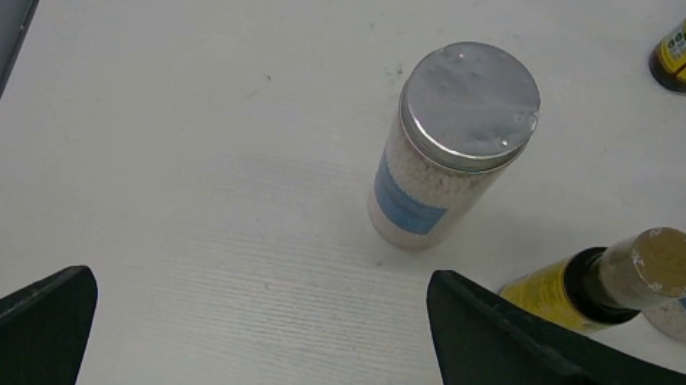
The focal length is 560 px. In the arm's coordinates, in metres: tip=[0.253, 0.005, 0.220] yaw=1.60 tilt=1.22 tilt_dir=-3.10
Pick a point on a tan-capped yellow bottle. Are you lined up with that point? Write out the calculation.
Tan-capped yellow bottle: pixel (596, 289)
Going straight down, the gripper lands at: (282, 357)
Gap right in the image ~ 0.137 m
Gap up in the image ~ 0.016 m
Image right, in the arm's axes = (cos(yaw), sin(yaw)) = (cos(1.60), sin(1.60)) = (-0.029, 1.000)
Image up, in the arm's axes = (-sin(yaw), cos(yaw)) = (-1.000, -0.029)
Move = gap right * image right + gap up * image up = 0.137 * (-0.029, 1.000) + 0.016 * (-1.000, -0.029) = (-0.020, 0.137) m
New position = tip + move = (0.253, 0.005) + (-0.020, 0.137) = (0.233, 0.142) m
Distance to move = sqrt((-0.020)**2 + 0.137**2) = 0.138 m
Lined up (within 0.02 m)? 0.138 >= 0.02, so no
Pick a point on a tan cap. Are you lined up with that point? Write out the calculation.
Tan cap: pixel (653, 267)
Going straight down, the gripper lands at: (282, 357)
Gap right in the image ~ 0.142 m
Gap up in the image ~ 0.017 m
Image right, in the arm's axes = (cos(yaw), sin(yaw)) = (cos(1.60), sin(1.60)) = (-0.029, 1.000)
Image up, in the arm's axes = (-sin(yaw), cos(yaw)) = (-1.000, -0.029)
Move = gap right * image right + gap up * image up = 0.142 * (-0.029, 1.000) + 0.017 * (-1.000, -0.029) = (-0.021, 0.142) m
New position = tip + move = (0.253, 0.005) + (-0.021, 0.142) = (0.232, 0.147) m
Distance to move = sqrt((-0.021)**2 + 0.142**2) = 0.144 m
Lined up (within 0.02 m)? 0.144 >= 0.02, so no
